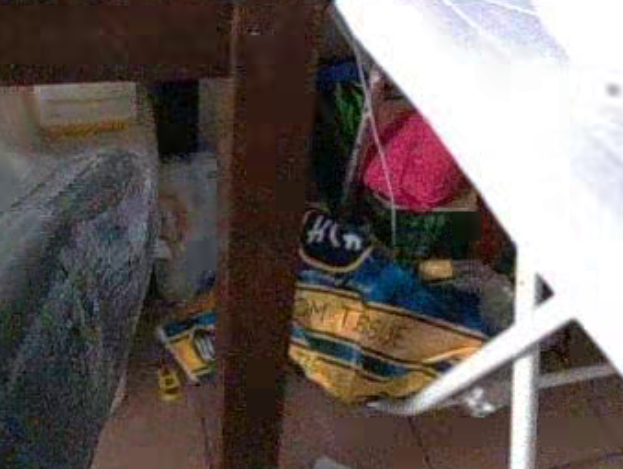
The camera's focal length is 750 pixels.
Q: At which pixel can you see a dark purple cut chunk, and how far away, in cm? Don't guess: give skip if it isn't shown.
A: skip
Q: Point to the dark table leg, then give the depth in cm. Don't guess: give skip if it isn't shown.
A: (271, 262), 61 cm
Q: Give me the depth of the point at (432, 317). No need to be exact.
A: 86 cm
